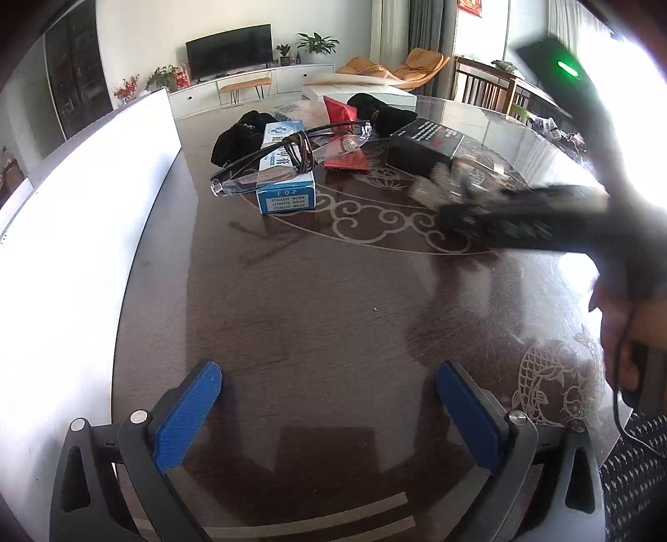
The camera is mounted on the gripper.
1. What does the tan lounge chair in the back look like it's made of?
It looks like tan leather or something leather-like.
2. Estimate the camera's range to the surface at 166,387.
Around 0.110 m
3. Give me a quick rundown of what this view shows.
A gripper with two blue-padded fingers is over a glossy dark table in a home, with a clutter of small items at the far side, including a blue and white box, a red packet and a coiled black cable. A hand on the right holds a black device with a green light. Behind the table are a TV on a white cabinet, some plants and a tan lounge chair.
4. Find the depth of the surface at 343,260.
Around 0.159 m
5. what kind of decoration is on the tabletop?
It has pale scrollwork and curling floral-style motifs.
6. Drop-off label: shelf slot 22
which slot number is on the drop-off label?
Slot 22
7. Looking at this photo, is the surface at 234,372 farther from the camera than the point seen at 238,140? Yes or no?
No
